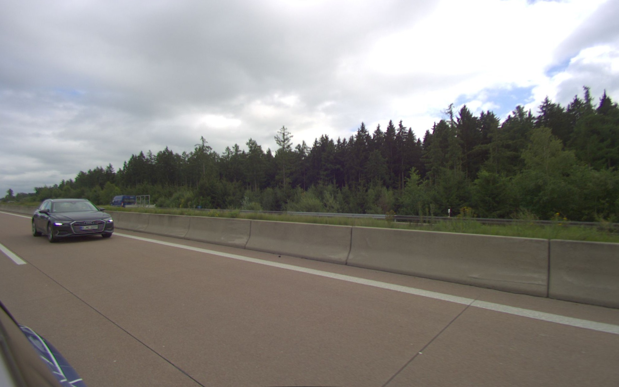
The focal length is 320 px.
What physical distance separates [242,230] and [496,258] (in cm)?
660

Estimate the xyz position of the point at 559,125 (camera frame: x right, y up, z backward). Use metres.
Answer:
(60.08, 15.27, -75.75)

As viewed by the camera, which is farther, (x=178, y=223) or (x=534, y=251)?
(x=178, y=223)

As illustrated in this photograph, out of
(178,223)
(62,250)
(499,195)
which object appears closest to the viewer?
(62,250)

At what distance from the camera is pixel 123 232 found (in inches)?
583

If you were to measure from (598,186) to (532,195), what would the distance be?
5.01 meters

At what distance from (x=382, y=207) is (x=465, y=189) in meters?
11.0

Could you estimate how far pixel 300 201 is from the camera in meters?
53.6

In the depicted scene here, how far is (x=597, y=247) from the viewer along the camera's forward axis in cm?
440

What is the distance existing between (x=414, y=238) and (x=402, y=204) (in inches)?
1602

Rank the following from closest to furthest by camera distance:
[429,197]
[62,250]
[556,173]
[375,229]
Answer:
[375,229]
[62,250]
[556,173]
[429,197]

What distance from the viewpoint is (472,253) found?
544 centimetres

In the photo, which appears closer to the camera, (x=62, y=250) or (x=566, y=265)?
(x=566, y=265)

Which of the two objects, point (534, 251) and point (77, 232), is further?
point (77, 232)

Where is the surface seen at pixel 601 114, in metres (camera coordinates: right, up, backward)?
(54.66, 14.02, -59.25)

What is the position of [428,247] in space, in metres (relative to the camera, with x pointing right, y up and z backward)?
(2.28, -0.99, -5.92)

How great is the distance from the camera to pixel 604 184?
3029 centimetres

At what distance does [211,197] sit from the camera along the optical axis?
77231 mm

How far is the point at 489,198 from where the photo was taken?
113ft

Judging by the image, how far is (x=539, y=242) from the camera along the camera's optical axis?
15.9ft

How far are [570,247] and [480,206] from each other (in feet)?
126

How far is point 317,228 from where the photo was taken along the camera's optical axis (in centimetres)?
769

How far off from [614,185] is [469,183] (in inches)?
509
